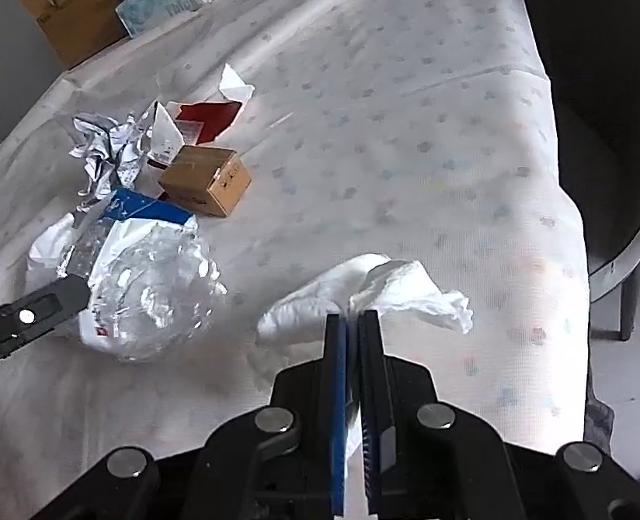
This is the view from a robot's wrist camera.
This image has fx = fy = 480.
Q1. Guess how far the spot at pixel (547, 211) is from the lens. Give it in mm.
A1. roughly 201 millimetres

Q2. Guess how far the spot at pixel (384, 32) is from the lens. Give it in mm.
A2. roughly 337 millimetres

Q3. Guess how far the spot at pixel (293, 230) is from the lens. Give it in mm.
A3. roughly 251 millimetres

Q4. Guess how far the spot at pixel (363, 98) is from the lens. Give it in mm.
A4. roughly 295 millimetres

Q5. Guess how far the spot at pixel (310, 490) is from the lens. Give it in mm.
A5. roughly 71 millimetres

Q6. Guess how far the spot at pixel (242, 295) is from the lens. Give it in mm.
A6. roughly 238 millimetres

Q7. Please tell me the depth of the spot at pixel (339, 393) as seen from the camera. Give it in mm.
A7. roughly 93 millimetres

